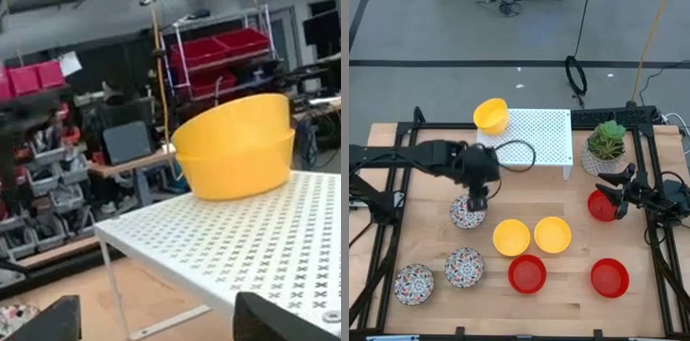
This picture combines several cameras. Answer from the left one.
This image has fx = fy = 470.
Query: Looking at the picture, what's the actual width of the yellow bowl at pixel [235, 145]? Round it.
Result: 4 centimeters
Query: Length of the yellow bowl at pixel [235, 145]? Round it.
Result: 11 centimeters
